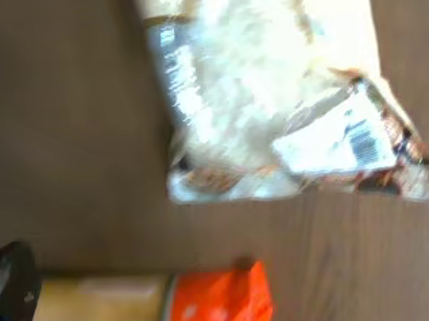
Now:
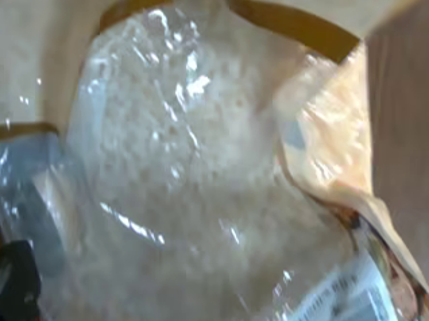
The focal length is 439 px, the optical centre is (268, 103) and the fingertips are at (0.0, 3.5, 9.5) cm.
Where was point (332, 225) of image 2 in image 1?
[343, 80]
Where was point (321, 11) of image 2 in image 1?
out of view
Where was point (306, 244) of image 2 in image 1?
[328, 88]
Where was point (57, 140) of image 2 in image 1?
[191, 25]
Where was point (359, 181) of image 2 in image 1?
[370, 67]
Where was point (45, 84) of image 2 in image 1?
out of view
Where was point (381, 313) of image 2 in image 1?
[373, 132]
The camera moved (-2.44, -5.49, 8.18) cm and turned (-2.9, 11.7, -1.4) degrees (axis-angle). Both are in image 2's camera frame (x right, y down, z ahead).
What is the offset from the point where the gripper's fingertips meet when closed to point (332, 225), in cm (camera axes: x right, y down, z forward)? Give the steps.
In image 1: (343, 80)
Lens distortion: small
With the camera's turn undone = (343, 80) rotated by (2.9, -11.7, 1.4) degrees = (254, 59)
Parallax in y = 59 - 225 = -166 px
Pixels from centre = 59 - 103 = -44 px
Depth = (focal length * move down - pixels from centre * move ahead) / parallax = (439 * (-5.49) - (-44) * 8.18) / (-166) = (-2410.11 - (-359.92)) / (-166) = -2050.19 / (-166) = 12.4 cm
Right of the camera = (x - centre x) * depth / focal length = (332 - 268) * 12.4 / 439 = 1.8 cm
Down from the camera = (y - centre y) * depth / focal length = (225 - 103) * 12.4 / 439 = 3.4 cm
From the fingertips = (right, down, depth) - fingertips = (1.8, 3.4, 12.4) - (0.0, 3.5, 9.5) = (1.8, -0.1, 2.9) cm
Is that point where the fingertips would close? no
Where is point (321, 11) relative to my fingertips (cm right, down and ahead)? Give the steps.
In image 1: out of view, so can't triangulate
Estimated depth: about 7.8 cm
Right of the camera = (x - centre x) * depth / focal length = (321 - 268) * 7.8 / 439 = 0.9 cm
Down from the camera = (y - centre y) * depth / focal length = (11 - 103) * 7.8 / 439 = -1.6 cm
From the fingertips = (right, down, depth) - fingertips = (0.9, -1.6, 7.8) - (0.0, 3.5, 9.5) = (0.9, -5.1, -1.7) cm
Is that point where the fingertips would close? no
